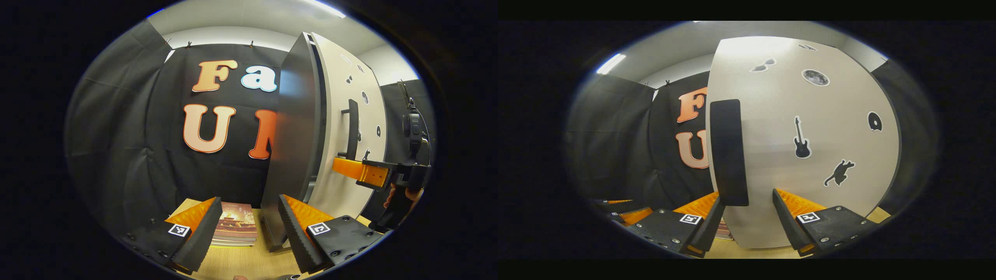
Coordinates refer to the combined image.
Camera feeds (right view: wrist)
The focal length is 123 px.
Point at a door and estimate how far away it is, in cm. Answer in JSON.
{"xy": [809, 187], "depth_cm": 14.1}
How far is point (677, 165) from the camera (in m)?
0.804
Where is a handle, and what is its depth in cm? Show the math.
Location: (728, 155)
Opposite edges: (712, 155), (743, 152)
Apparent size = √((743 - 712)² + (155 - 152)²) = 31 px
True size ≈ 3.0 cm
Depth = focal length · true size / apparent size = 123 · 3.0 / 31 = 11.9 cm
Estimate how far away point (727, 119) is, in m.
0.113
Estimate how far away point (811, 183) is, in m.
0.141
